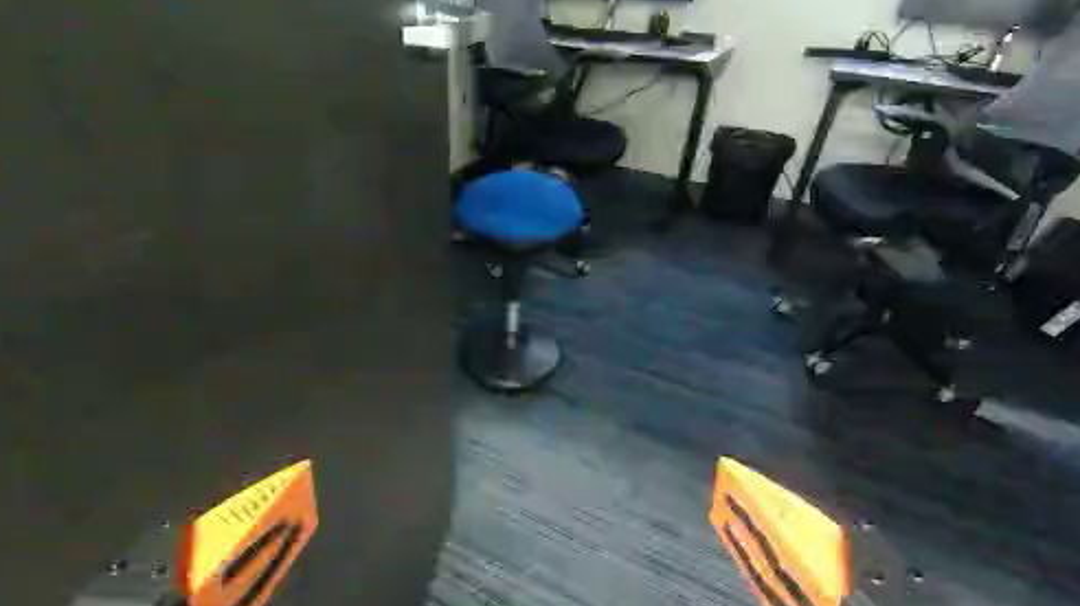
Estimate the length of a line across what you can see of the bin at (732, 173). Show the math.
Physical span ≈ 31.7 cm
Edge pixels: (709, 168), (775, 183)
Apparent span = sqrt((775 - 709)^2 + (183 - 168)^2) = 68 px
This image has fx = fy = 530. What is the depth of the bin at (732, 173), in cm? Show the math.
Distance = focal length * physical span / apparent span = 530 * 31.7 / 68 = 247.1 cm
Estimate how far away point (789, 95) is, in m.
2.453
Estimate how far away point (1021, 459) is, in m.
1.406
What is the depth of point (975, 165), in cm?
148.7
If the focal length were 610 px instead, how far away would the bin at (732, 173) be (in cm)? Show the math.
Distance = focal length * physical span / apparent span = 610 * 31.7 / 68 = 284.4 cm
